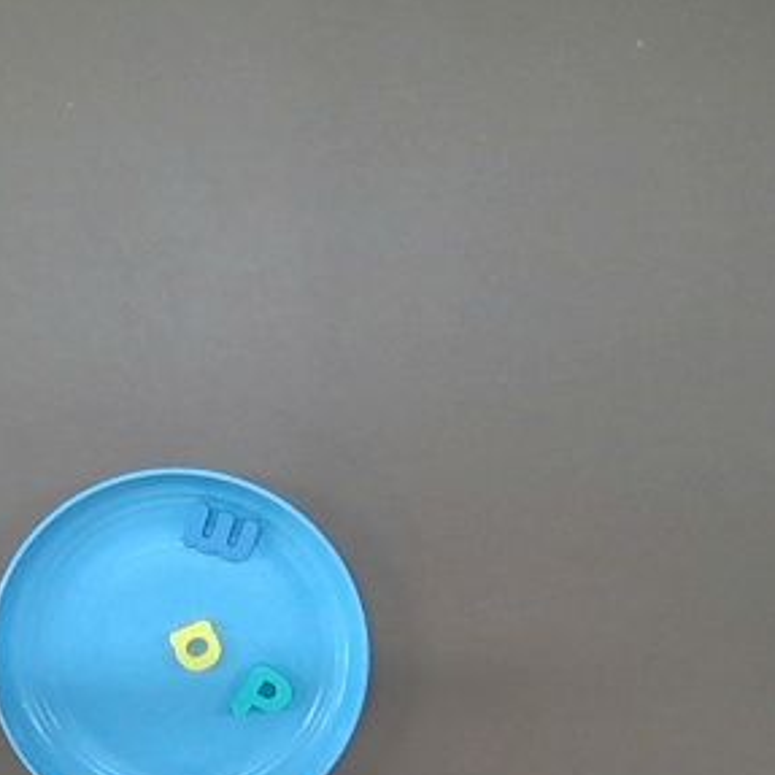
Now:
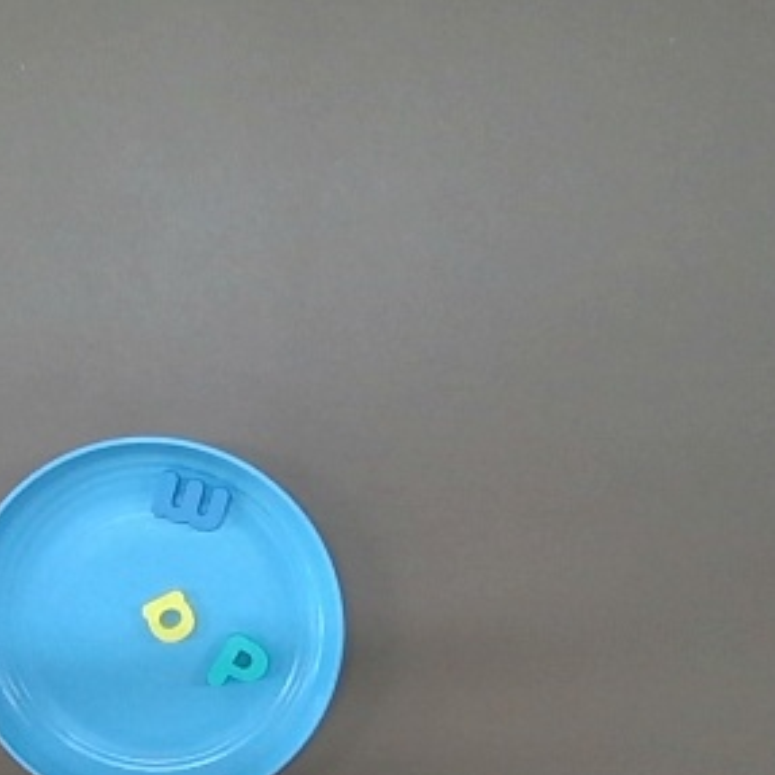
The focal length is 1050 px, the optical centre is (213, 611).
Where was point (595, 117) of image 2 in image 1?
[626, 170]
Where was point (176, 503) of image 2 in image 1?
[207, 534]
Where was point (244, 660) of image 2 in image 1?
[268, 690]
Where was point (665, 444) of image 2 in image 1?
[687, 489]
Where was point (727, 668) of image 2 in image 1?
[743, 710]
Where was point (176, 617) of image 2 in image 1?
[203, 645]
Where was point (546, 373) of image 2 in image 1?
[572, 417]
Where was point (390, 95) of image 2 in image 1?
[427, 143]
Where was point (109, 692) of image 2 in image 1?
[134, 718]
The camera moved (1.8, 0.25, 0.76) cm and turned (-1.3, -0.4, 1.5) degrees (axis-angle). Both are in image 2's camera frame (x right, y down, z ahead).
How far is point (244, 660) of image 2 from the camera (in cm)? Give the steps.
In image 1: (268, 690)
Lens distortion: small
Corrected for the turn = (268, 690) rotated by (1.3, 0.4, -1.5) degrees = (277, 665)
Shift in x = 277 - 244 = 33 px
Pixels from centre = 277 - 213 = 64 px
Depth = (focal length * move right - pixels from centre * move ahead) / shift = (1050 * 1.8 - 64 * 0.76) / 33 = (1890 - 48.64) / 33 = 1841.36 / 33 = 55.8 cm
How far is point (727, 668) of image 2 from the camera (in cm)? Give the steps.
In image 1: (743, 710)
Lens distortion: small
Corrected for the turn = (743, 710) rotated by (1.3, 0.4, -1.5) degrees = (753, 672)
Shift in x = 753 - 727 = 26 px
Pixels from centre = 753 - 213 = 540 px
Depth = (focal length * move right - pixels from centre * move ahead) / shift = (1050 * 1.8 - 540 * 0.76) / 26 = (1890 - 410.4) / 26 = 1479.6 / 26 = 56.9 cm
